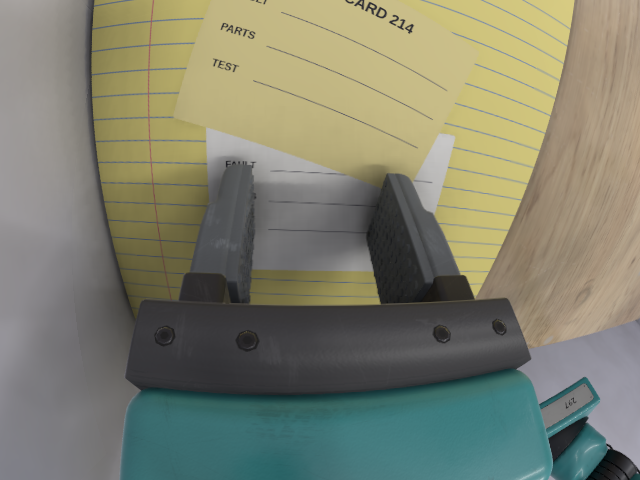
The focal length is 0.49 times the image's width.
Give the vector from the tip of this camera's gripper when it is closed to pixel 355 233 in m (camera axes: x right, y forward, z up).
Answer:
(0.018, 0.016, -0.012)

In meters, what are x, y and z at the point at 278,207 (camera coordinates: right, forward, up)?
(-0.018, 0.135, 0.014)

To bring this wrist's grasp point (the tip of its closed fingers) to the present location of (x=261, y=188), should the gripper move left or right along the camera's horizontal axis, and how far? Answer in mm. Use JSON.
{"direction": "left", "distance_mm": 23}

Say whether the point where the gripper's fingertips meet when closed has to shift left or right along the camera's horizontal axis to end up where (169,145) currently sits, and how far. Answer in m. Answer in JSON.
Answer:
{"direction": "left", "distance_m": 0.059}

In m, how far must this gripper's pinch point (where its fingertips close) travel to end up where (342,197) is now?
0.013

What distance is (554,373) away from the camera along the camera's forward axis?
3.719ft

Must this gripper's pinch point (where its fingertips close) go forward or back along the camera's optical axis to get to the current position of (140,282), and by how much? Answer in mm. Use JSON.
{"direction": "forward", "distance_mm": 19}

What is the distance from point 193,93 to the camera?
10.4 cm

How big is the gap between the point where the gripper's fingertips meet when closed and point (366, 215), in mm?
26

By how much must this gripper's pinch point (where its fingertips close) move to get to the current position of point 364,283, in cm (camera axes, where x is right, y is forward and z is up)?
(2.5, 3.4, -3.8)

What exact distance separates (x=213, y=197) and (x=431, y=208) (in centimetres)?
9.9

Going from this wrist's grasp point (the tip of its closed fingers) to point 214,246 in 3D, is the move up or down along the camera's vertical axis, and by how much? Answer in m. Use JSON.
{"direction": "down", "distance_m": 0.017}

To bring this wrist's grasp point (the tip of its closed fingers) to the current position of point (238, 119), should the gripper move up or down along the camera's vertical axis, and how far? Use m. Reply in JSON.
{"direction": "up", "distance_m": 0.031}

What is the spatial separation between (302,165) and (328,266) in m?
0.054

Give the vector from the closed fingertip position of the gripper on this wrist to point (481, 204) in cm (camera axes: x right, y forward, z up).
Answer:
(8.4, 1.5, 0.3)

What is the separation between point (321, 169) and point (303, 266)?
0.164 feet

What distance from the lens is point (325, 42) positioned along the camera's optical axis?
10.0 centimetres

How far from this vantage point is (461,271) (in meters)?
0.169

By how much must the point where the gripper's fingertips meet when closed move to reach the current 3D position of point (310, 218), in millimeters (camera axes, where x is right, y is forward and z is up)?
(-2, 9, -5)

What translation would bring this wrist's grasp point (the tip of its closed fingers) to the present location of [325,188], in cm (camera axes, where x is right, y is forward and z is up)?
(0.4, 0.2, 0.7)
